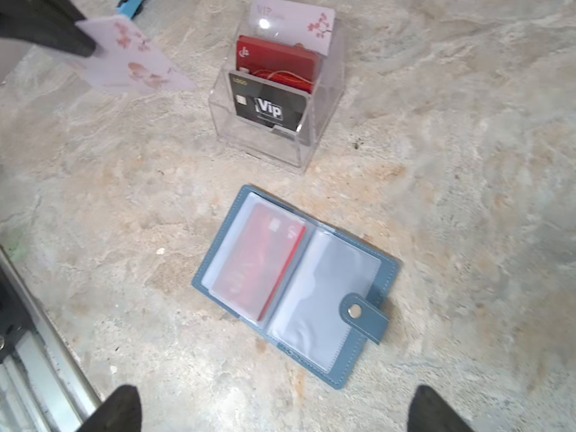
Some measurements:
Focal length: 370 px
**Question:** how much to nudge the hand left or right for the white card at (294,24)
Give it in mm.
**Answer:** 29 millimeters to the right

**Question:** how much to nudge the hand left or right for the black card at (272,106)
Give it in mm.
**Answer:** 9 millimeters to the right

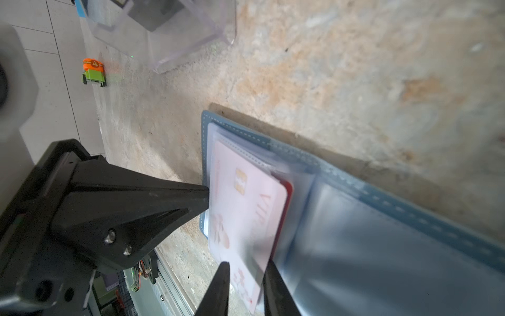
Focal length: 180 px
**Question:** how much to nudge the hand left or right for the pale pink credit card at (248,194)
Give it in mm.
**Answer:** 3 millimeters to the right

